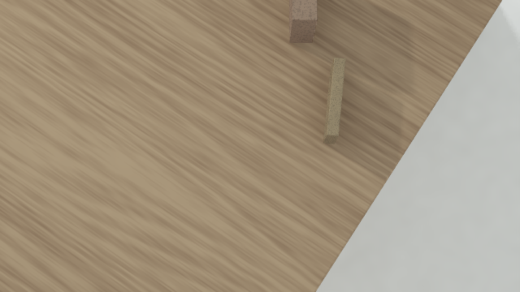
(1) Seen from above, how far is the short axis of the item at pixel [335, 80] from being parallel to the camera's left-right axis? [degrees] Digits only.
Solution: 6
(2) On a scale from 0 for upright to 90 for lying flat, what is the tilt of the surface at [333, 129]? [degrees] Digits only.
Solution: 90
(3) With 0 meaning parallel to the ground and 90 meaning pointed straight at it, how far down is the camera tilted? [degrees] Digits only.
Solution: 77
